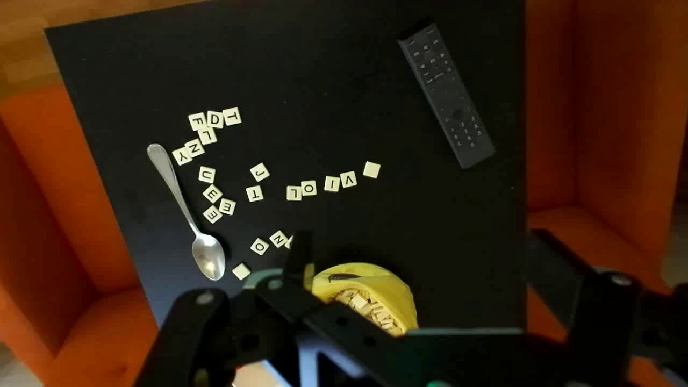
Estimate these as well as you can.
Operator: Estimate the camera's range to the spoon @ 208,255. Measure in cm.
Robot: Around 53.0 cm
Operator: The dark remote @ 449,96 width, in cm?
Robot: Around 4.5 cm
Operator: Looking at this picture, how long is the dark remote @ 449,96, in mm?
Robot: Around 173 mm
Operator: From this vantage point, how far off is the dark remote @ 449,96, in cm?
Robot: Around 46.3 cm
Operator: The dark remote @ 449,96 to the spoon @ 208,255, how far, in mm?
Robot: Around 369 mm
